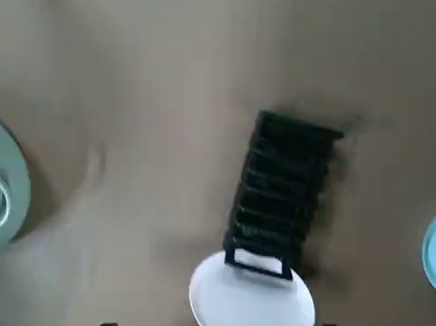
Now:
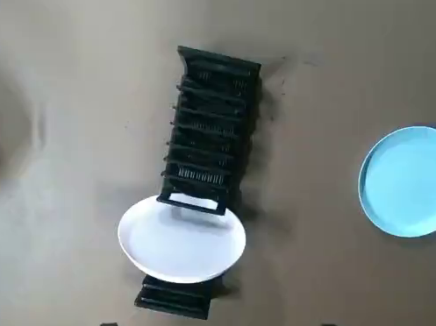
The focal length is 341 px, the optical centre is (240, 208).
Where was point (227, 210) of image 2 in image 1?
[293, 273]
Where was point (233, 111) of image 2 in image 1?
[306, 175]
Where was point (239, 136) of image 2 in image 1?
[310, 199]
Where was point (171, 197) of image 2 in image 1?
[236, 257]
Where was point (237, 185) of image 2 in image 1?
[301, 244]
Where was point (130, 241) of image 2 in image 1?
[200, 309]
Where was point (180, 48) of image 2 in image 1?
[261, 113]
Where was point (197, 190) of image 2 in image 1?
[261, 248]
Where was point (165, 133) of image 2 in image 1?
[230, 187]
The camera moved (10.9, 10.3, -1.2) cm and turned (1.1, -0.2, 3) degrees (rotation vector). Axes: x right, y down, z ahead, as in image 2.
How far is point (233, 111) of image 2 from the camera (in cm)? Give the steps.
In image 1: (306, 175)
Lens distortion: small
Corrected for the turn = (306, 175) rotated by (-1.1, 0.2, -3) degrees = (305, 178)
Shift in x = 305 - 233 = 72 px
Pixels from centre = 305 - 240 = 65 px
Depth = (focal length × move right - pixels from centre × move ahead) / shift = (341 × 10.9 - 65 × (-1.2)) / 72 = (3716.9 - (-78)) / 72 = 3794.9 / 72 = 52.7 cm
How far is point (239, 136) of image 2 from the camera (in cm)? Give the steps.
In image 1: (310, 199)
Lens distortion: small
Corrected for the turn = (310, 199) rotated by (-1.1, 0.2, -3) degrees = (311, 202)
Shift in x = 311 - 239 = 72 px
Pixels from centre = 311 - 240 = 71 px
Depth = (focal length × move right - pixels from centre × move ahead) / shift = (341 × 10.9 - 71 × (-1.2)) / 72 = (3716.9 - (-85.2)) / 72 = 3802.1 / 72 = 52.8 cm
